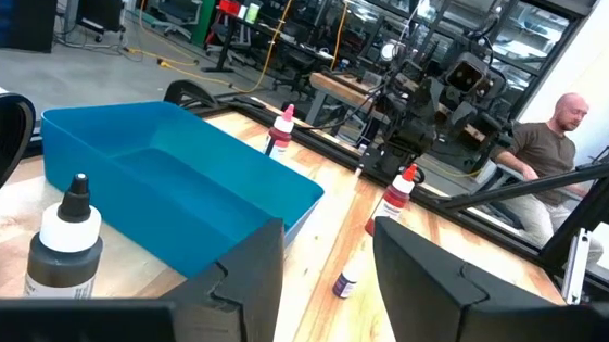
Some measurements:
The gap between the jaw tips and the small bottle at x=66, y=241 is about 14.8 centimeters.
